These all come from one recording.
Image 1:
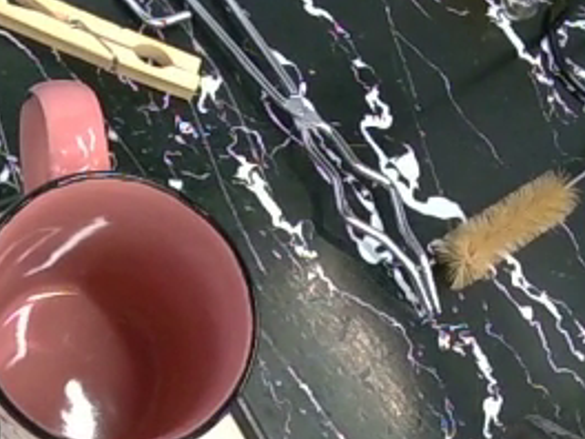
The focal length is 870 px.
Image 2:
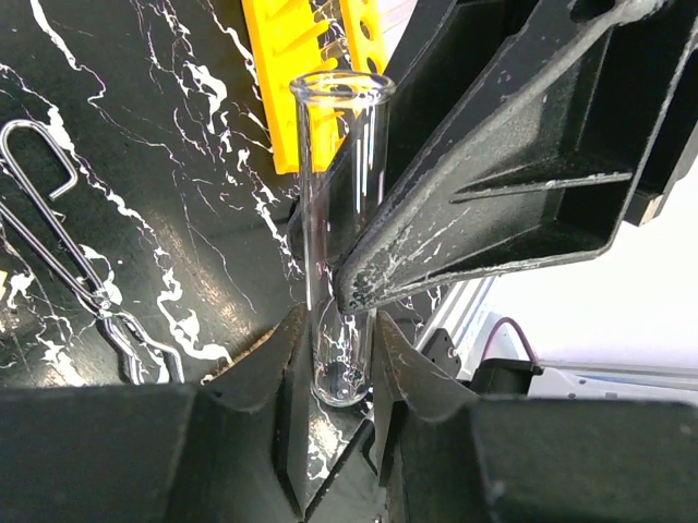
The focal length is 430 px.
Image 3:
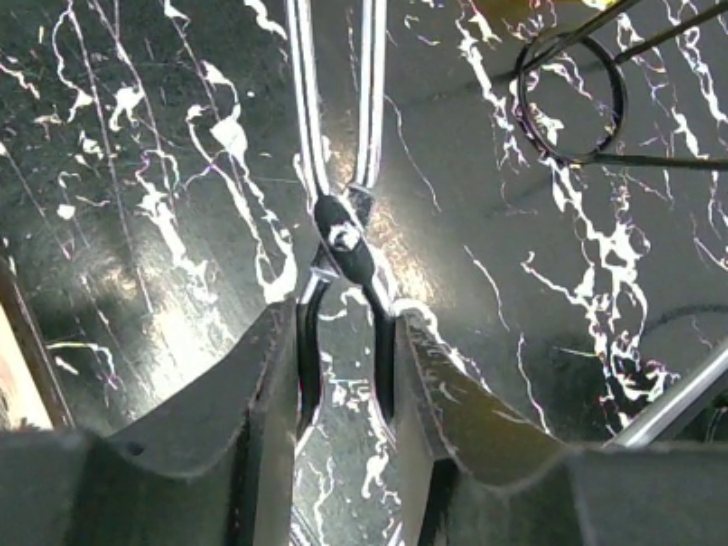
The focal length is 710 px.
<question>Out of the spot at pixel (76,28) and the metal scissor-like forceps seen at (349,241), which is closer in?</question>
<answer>The metal scissor-like forceps seen at (349,241)</answer>
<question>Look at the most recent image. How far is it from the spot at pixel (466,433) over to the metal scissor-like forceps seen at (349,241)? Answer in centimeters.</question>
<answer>6.3 cm</answer>
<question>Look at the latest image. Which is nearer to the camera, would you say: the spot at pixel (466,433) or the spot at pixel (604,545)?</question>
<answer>The spot at pixel (604,545)</answer>
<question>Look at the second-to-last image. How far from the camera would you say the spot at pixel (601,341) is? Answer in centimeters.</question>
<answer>71.0 cm</answer>
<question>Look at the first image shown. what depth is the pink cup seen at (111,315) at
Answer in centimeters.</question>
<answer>35.6 cm</answer>
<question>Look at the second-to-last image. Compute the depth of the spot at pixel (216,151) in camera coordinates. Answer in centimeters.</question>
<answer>35.1 cm</answer>
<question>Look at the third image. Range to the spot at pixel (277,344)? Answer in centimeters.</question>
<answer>11.9 cm</answer>
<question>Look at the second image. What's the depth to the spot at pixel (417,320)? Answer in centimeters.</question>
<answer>52.9 cm</answer>
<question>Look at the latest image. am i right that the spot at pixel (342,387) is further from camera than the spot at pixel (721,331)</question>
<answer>No</answer>
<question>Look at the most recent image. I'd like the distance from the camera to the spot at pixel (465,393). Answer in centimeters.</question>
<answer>10.0 cm</answer>
